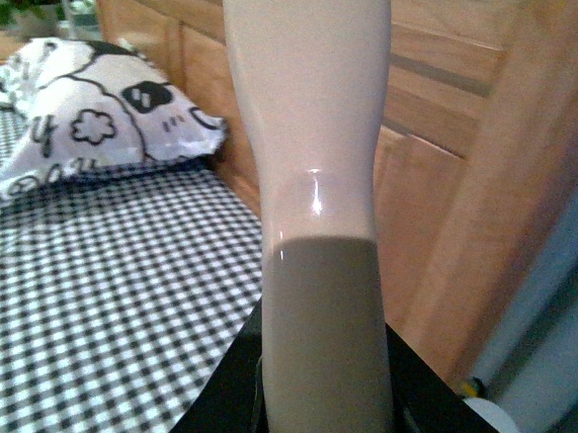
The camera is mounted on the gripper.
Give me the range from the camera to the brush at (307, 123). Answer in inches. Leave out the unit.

3.2

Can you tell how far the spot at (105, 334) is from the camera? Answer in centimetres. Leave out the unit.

45.8

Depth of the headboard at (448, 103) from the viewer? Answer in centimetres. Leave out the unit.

35.3

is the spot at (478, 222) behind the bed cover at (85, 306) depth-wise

no

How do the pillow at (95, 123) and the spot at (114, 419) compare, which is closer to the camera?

spot at (114, 419)

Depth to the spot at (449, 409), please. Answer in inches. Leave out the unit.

2.6

